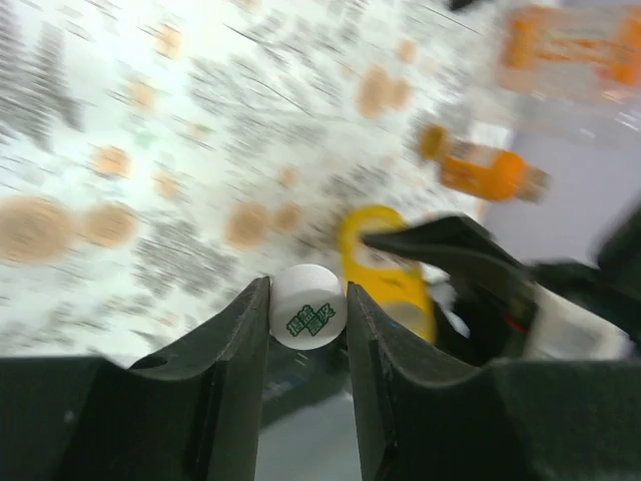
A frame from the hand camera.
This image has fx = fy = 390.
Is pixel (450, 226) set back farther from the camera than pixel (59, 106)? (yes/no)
Yes
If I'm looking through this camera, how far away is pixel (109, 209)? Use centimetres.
23.8 cm
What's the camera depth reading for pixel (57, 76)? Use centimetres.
19.6 cm
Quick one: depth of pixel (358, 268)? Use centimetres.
28.4 cm
